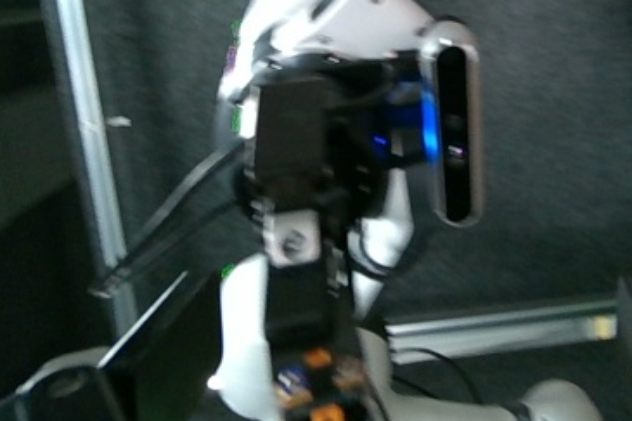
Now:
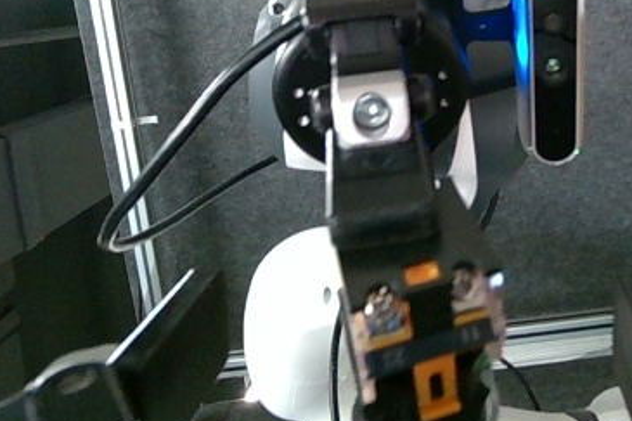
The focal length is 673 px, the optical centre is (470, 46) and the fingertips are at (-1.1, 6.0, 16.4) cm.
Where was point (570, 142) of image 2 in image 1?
[468, 209]
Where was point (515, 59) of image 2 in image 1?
[424, 148]
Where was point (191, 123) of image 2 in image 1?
[174, 210]
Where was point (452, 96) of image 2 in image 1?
[373, 182]
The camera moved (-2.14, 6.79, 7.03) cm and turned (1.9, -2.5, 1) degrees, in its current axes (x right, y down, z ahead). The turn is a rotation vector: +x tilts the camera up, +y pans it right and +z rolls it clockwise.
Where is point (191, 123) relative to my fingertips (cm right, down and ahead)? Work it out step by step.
In image 1: (174, 210)
Lens distortion: small
Corrected for the turn = (174, 210) rotated by (-1.9, 2.5, -1) degrees = (209, 236)
Disparity in y = 236 − 123 = 113 px
Pixels from centre = 236 − 46 = 190 px
Depth = (focal length × move down − pixels from centre × move ahead) ÷ disparity = (673 × 6.79 − 190 × 7.03) ÷ 113 = (4569.67 − 1335.7) ÷ 113 = 3233.97 ÷ 113 = 28.6 cm
Right of the camera = (x − centre x) × depth ÷ focal length = (191 − 470) × 28.6 ÷ 673 = -11.9 cm
Down from the camera = (y − centre y) × depth ÷ focal length = (123 − 46) × 28.6 ÷ 673 = 3.3 cm
From the fingertips = (right, down, depth) − fingertips = (-11.9, 3.3, 28.6) − (-1.1, 6.0, 16.4) = (-10.8, -2.7, 12.2) cm
If I closed now, would that point be between the fingertips? no
